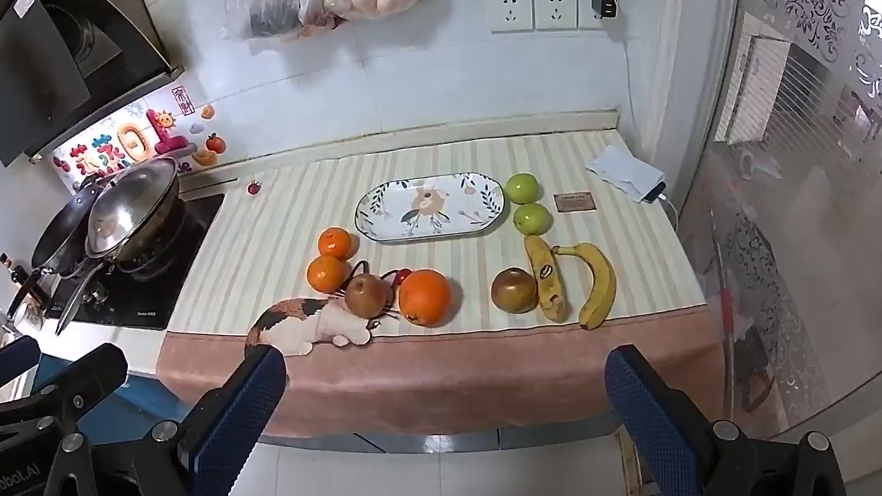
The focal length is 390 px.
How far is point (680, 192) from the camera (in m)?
0.78
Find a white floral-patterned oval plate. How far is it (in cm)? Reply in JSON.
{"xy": [439, 206], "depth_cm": 72.2}
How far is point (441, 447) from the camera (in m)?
1.02
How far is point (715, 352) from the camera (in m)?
0.47
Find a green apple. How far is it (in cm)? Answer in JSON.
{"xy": [532, 220], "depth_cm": 62.9}
